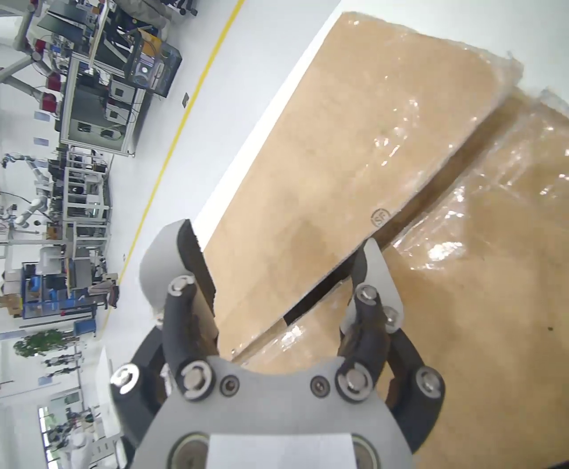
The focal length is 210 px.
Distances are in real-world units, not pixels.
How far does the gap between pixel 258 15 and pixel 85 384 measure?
7.297 meters

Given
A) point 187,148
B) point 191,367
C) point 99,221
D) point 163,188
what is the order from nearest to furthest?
point 191,367
point 187,148
point 163,188
point 99,221

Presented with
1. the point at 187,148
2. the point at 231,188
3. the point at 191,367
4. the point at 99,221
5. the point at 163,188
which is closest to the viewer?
the point at 191,367

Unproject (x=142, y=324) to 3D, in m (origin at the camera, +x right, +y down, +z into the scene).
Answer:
(-1.768, 1.157, 2.721)

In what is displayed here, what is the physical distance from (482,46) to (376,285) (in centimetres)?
29.7

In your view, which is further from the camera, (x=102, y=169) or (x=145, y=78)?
(x=102, y=169)

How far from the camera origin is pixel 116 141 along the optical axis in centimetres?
286.5

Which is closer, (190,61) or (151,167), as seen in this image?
(190,61)

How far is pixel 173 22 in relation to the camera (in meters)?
2.303

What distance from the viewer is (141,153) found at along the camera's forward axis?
9.362ft

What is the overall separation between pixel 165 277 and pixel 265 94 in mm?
1504

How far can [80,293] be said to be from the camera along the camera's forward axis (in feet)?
13.587

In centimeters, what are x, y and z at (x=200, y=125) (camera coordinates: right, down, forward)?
(-66.6, -96.5, 180.7)

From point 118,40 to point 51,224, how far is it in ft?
12.352

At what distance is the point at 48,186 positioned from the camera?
12.069 ft

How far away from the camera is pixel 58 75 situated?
2450mm

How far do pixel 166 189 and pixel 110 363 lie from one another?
5.319 ft

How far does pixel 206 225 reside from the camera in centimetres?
55.1

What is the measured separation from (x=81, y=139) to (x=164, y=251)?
12.588ft

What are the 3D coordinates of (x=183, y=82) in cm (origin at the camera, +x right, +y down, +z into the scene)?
(-93.5, -153.7, 204.8)

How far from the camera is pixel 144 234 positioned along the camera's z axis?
270.3 centimetres

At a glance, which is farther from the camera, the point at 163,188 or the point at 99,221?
the point at 99,221

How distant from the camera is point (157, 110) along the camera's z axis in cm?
248.1
